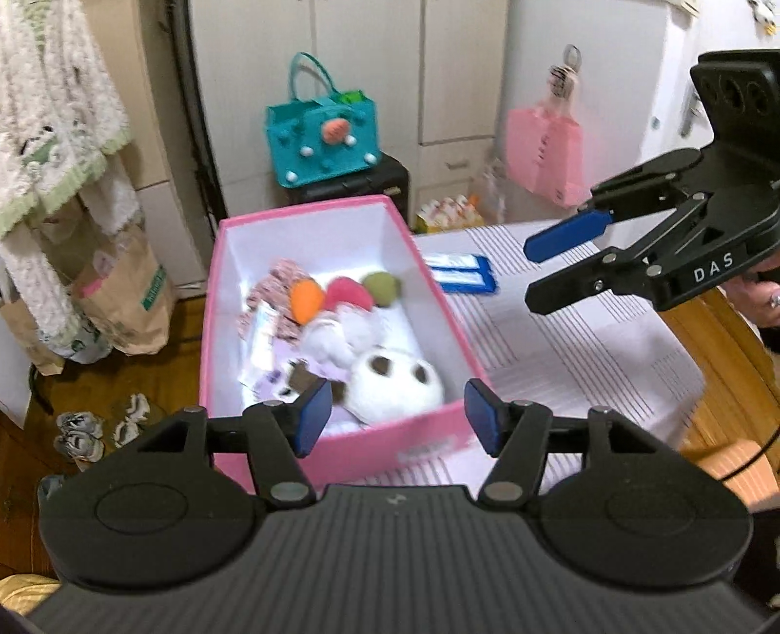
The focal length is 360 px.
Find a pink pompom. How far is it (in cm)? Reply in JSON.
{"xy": [342, 291], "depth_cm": 39.4}
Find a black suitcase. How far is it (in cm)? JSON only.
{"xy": [388, 179], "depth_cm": 98.9}
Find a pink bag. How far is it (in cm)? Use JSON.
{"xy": [542, 135], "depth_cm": 97.2}
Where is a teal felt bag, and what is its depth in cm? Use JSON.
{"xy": [299, 126], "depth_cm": 80.0}
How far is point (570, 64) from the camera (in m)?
0.823
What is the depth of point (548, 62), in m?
0.904
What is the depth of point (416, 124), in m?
1.131
